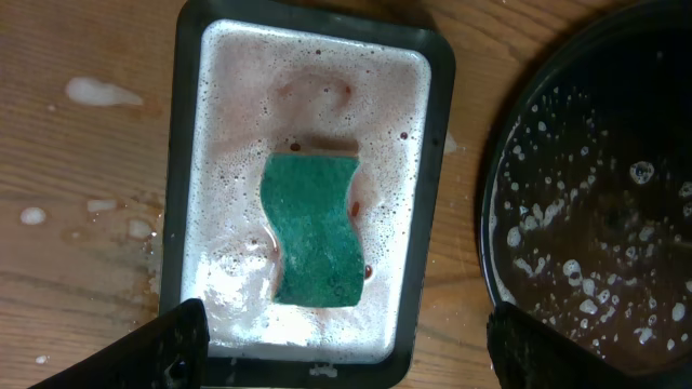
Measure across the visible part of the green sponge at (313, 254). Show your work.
Physical size ≈ 11.2 cm
Edge pixels: (308, 156), (316, 307)
Size in pixels = sqrt((316 - 308)^2 + (307 - 156)^2) = 151 px
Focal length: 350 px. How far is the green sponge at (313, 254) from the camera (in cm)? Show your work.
Depth = focal length * physical size / size in pixels = 350 * 11.2 / 151 = 26.0 cm
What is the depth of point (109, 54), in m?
0.250
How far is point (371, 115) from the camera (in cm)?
27.3
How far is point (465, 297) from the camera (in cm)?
31.4
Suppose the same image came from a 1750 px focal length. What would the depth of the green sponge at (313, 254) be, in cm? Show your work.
Depth = focal length * physical size / size in pixels = 1750 * 11.2 / 151 = 129.8 cm
